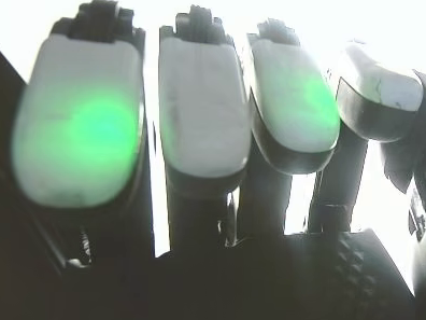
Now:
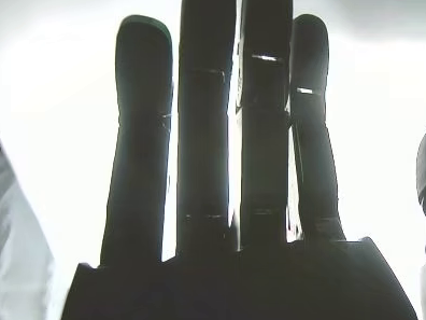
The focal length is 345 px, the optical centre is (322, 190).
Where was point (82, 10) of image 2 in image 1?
out of view
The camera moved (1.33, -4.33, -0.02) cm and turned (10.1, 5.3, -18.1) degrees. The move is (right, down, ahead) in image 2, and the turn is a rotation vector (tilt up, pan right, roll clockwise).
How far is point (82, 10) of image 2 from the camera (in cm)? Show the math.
In image 1: out of view, so can't triangulate
Estimated depth ≈ 24.9 cm
